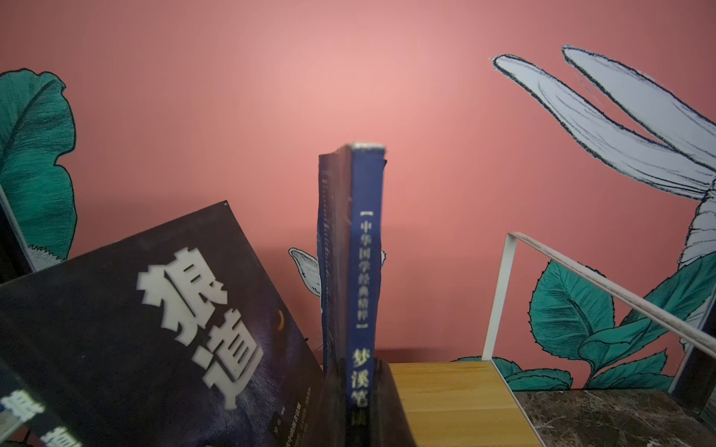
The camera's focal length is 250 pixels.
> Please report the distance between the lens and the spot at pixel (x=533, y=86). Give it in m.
It's roughly 0.367 meters from the lens.
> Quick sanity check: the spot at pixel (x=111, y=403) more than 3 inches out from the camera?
Yes
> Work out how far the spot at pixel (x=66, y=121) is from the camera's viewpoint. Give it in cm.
Close to 37.3 centimeters.
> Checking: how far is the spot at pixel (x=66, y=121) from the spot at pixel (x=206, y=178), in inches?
Looks like 8.2 inches.
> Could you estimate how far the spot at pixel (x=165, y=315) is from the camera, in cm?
It's roughly 13.7 centimeters from the lens.
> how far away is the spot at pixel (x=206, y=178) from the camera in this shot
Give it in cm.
Looks like 40.0 centimeters.
